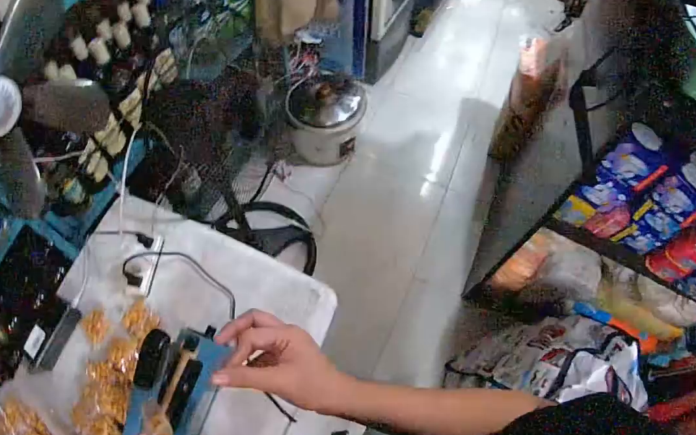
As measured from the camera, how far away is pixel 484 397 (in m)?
0.299

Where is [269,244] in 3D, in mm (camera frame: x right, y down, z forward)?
(-269, 94, 1362)

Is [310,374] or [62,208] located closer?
[310,374]

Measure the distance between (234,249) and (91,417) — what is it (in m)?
0.379

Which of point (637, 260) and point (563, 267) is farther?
point (563, 267)

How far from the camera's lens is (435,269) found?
143.7 centimetres

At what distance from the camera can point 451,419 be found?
0.291m

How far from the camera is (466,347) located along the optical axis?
1176mm

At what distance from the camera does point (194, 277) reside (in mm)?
624

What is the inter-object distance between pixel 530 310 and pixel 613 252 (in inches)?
12.33

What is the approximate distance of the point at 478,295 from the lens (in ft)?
4.181

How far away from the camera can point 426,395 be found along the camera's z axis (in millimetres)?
295

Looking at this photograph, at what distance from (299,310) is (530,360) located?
1.713 feet

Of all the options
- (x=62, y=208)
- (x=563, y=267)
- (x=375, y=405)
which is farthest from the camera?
(x=563, y=267)

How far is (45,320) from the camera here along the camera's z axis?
66.8 cm

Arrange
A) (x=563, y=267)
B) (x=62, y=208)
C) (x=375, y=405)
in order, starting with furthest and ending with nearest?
(x=563, y=267) → (x=62, y=208) → (x=375, y=405)

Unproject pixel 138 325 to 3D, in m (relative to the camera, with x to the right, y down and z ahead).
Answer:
(-0.328, 0.173, 0.553)

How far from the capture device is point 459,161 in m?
1.640

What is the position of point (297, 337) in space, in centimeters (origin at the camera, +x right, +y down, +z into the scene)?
(-4.0, 9.7, 31.3)

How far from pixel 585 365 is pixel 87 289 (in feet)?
3.056

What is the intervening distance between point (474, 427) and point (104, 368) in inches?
20.90

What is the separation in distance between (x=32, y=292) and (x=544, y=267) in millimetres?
1290
